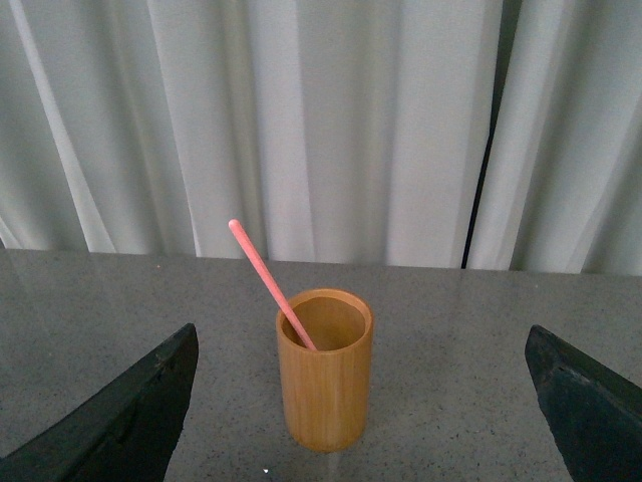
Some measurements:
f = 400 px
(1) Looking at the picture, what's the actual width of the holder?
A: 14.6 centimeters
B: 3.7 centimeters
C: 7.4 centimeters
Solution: C
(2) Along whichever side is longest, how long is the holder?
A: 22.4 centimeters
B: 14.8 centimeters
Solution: B
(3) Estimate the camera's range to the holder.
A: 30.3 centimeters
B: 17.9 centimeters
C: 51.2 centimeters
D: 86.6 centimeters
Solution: A
